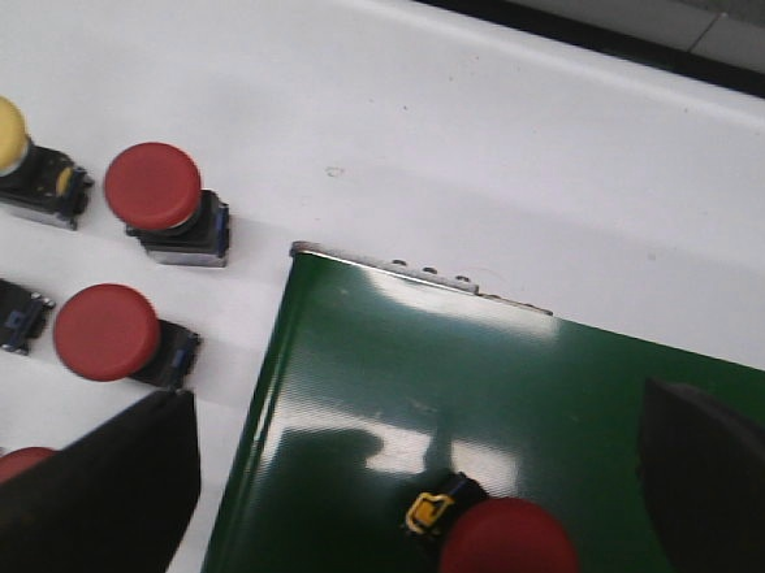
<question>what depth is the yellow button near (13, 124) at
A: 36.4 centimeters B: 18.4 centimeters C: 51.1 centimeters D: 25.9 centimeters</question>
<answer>D</answer>
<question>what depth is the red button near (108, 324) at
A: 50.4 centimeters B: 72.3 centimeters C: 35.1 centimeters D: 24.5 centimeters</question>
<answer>D</answer>
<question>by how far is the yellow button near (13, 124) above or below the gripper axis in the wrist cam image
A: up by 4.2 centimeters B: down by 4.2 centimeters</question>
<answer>A</answer>
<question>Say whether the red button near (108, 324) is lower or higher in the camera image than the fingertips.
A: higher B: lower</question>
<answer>A</answer>
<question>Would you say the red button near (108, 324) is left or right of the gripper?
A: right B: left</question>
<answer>B</answer>
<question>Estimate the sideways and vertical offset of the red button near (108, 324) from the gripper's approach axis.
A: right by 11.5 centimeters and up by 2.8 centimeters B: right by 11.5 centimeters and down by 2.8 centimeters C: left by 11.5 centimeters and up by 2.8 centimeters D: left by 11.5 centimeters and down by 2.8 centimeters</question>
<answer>D</answer>
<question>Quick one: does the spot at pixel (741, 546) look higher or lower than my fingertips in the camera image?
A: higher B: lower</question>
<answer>B</answer>
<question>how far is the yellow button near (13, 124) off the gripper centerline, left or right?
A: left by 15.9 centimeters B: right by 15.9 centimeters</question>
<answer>A</answer>
